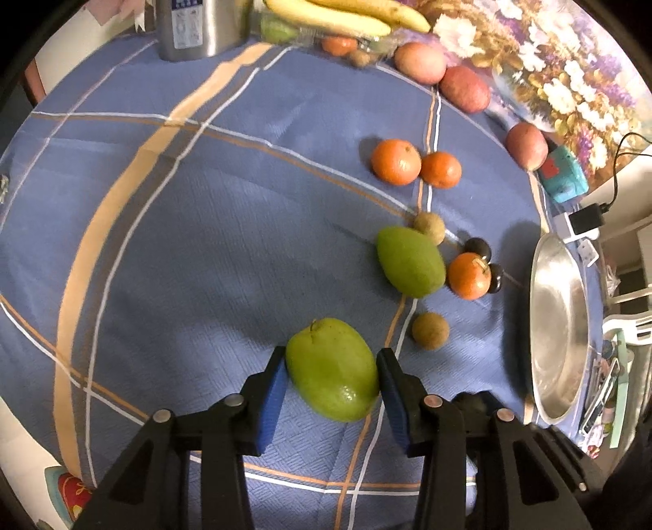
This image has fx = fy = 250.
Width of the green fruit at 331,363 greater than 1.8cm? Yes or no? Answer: yes
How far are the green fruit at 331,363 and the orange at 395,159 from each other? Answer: A string stretched from the green fruit at 331,363 to the orange at 395,159 would measure 14.9cm.
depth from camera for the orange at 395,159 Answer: The orange at 395,159 lies at roughly 16.3cm from the camera.
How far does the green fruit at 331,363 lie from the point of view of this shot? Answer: In camera coordinates, the green fruit at 331,363 has a depth of 9.8cm.
